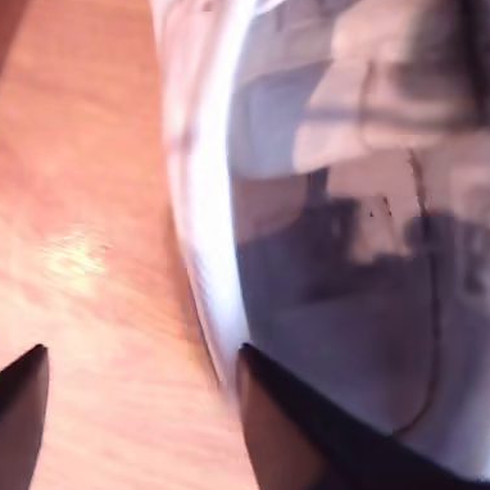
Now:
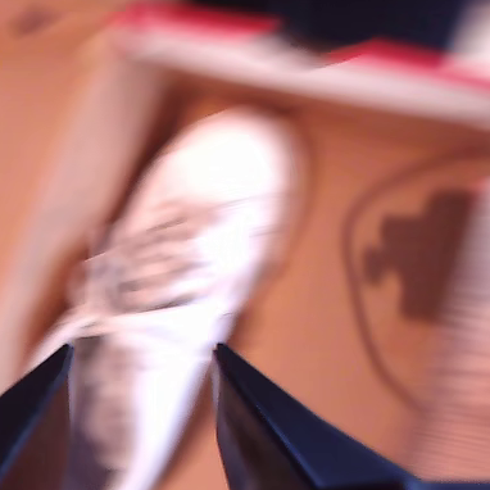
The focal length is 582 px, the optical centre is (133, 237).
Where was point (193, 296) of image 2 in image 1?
out of view
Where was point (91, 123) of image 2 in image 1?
out of view
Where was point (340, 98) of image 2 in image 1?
out of view
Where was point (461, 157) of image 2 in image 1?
out of view
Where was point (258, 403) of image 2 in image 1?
on the gripper
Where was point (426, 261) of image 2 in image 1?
out of view
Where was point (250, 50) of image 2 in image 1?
out of view
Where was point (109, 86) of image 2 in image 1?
out of view
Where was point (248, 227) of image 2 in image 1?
out of view
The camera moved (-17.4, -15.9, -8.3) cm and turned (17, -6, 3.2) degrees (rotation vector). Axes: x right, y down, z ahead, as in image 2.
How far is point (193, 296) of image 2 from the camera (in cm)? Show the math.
In image 1: out of view, so can't triangulate
Depth: about 31.9 cm
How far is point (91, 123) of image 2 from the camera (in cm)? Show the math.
In image 1: out of view, so can't triangulate
Depth: about 34.6 cm
